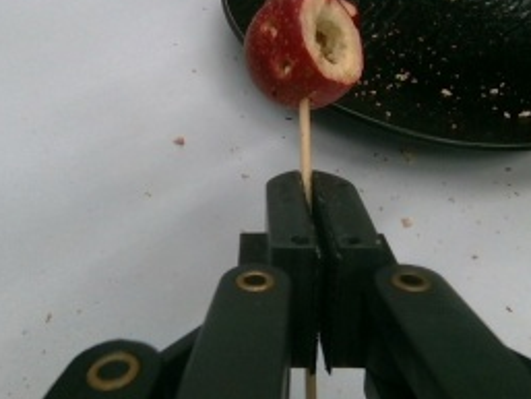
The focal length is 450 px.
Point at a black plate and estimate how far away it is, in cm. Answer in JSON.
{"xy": [498, 71], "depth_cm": 22.4}
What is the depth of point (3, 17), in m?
0.233
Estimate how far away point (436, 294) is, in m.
0.067
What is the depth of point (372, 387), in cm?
7.6
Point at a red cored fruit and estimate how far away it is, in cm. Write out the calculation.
Position in the image: (304, 54)
Edge pixels: (250, 75), (354, 23)
Span in the image = √((354 − 250)² + (75 − 23)²) = 116 px
Physical span ≈ 2.4 cm
Distance = focal length × physical span ÷ span in the image = 450 × 2.4 ÷ 116 = 9.3 cm
